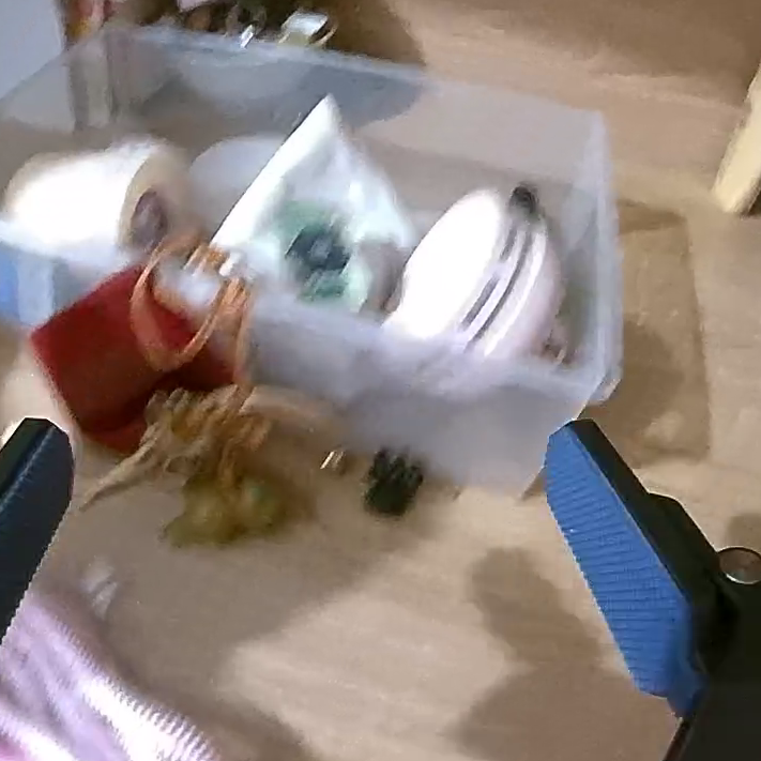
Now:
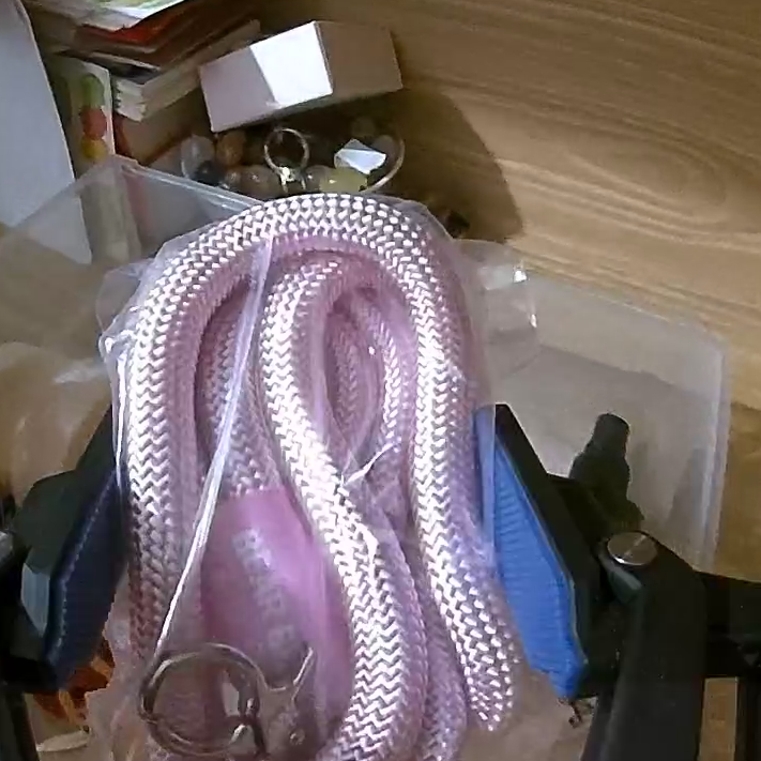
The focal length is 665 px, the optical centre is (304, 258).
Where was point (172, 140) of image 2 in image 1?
[149, 19]
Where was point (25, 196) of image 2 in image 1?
[8, 79]
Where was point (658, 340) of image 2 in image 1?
[550, 118]
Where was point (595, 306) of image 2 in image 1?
[500, 94]
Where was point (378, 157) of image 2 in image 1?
[317, 24]
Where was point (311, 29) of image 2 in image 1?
out of view
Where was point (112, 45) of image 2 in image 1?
out of view
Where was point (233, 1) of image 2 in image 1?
out of view
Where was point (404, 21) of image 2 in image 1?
out of view
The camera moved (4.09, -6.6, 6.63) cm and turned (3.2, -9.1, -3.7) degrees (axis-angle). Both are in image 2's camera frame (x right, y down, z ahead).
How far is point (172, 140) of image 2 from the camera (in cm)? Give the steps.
Match in image 1: (149, 19)
Lens distortion: too large to triangulate
Depth by eye ≈ 32.0 cm
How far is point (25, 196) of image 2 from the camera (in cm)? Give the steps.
Match in image 1: (8, 79)
Lens distortion: too large to triangulate
Depth by eye ≈ 34.9 cm
